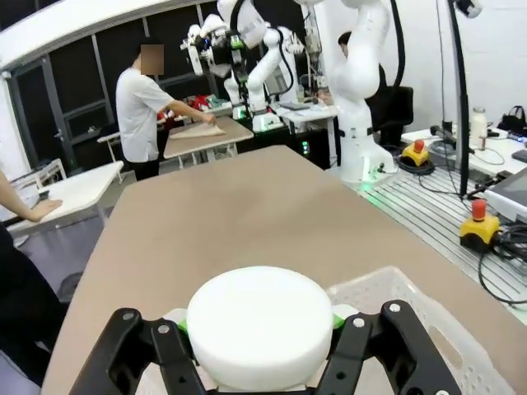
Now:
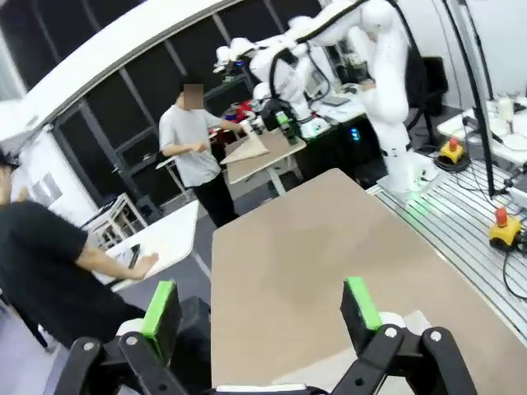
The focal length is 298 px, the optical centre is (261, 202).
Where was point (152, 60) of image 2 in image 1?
[125, 33]
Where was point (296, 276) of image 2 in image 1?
[209, 232]
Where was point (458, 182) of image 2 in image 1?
[420, 183]
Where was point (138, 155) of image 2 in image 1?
[84, 126]
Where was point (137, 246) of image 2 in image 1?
[47, 192]
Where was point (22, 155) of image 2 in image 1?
out of view
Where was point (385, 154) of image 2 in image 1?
[343, 134]
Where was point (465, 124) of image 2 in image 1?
[433, 134]
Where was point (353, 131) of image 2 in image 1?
[304, 144]
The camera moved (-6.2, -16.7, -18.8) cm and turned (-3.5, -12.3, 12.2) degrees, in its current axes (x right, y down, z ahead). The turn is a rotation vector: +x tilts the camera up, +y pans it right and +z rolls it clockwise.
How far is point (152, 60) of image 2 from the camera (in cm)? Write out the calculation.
In image 1: (125, 33)
Lens distortion: too large to triangulate
Estimated depth ≈ 457.2 cm
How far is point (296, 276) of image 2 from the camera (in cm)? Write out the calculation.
In image 1: (209, 232)
Lens distortion: small
Without the rotation = (209, 232) rotated by (3.5, 12.3, -12.2) degrees = (279, 217)
Parallax in y = 217 − 276 = -59 px
Pixels from centre = 217 − 202 = 15 px
Depth = (focal length × move down − pixels from centre × move ahead) / parallax = (298 × (-16.7) − 15 × (-18.8)) / (-59) = (-4976.6 − (-282)) / (-59) = -4694.6 / (-59) = 79.6 cm
